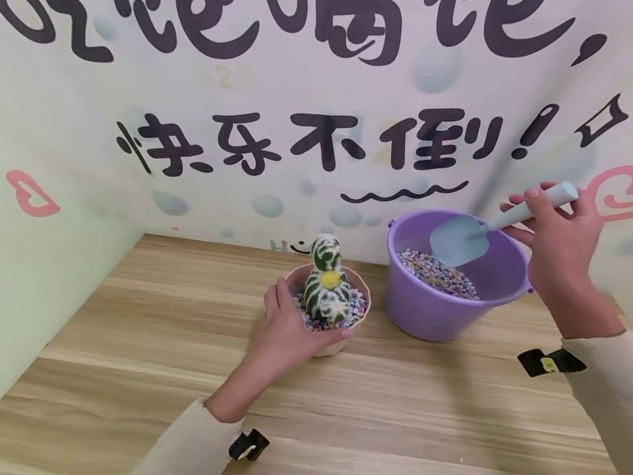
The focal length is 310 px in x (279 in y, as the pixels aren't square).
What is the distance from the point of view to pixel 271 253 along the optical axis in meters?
0.680

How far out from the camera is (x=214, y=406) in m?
0.322

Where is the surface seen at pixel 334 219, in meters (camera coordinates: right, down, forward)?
(0.033, -0.038, 0.580)

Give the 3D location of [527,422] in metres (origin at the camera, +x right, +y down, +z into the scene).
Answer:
(0.310, 0.301, 0.452)

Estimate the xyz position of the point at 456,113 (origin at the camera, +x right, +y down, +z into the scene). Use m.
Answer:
(0.176, -0.172, 0.391)

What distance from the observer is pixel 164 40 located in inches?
14.22

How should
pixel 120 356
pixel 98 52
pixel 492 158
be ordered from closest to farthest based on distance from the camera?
pixel 98 52 → pixel 492 158 → pixel 120 356

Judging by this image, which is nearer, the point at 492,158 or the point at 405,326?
the point at 492,158

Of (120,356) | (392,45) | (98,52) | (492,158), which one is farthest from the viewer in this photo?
(120,356)

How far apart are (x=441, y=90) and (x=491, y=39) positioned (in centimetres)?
6.9

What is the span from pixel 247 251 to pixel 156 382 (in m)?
0.303

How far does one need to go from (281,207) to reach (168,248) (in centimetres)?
29.3

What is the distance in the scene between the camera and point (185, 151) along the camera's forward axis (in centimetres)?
48.4

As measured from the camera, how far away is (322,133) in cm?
44.3

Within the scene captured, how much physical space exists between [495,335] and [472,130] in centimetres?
39.3

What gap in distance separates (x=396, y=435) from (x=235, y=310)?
1.090ft

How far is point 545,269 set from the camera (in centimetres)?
31.3

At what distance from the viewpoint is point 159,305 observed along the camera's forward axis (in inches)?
22.71

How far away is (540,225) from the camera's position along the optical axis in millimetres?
324

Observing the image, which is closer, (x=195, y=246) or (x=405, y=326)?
(x=405, y=326)

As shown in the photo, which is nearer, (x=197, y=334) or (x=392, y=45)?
(x=392, y=45)

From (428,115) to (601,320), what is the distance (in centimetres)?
30.7

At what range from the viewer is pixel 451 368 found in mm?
499
